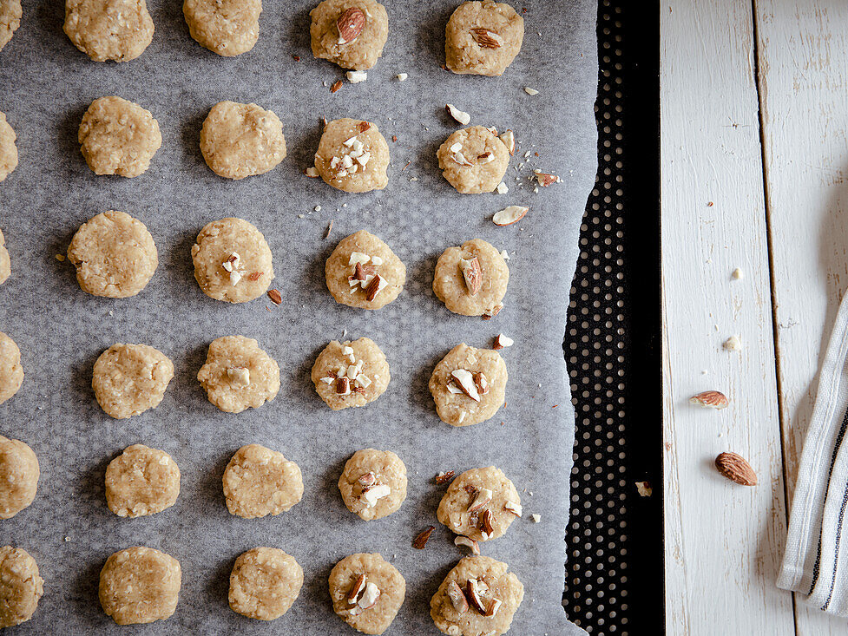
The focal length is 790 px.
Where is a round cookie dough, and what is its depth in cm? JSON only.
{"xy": [113, 255], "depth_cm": 37.1}
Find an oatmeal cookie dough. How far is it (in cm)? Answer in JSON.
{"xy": [476, 598], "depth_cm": 37.8}
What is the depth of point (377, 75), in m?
0.40
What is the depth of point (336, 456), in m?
0.39
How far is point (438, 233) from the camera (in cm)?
39.7
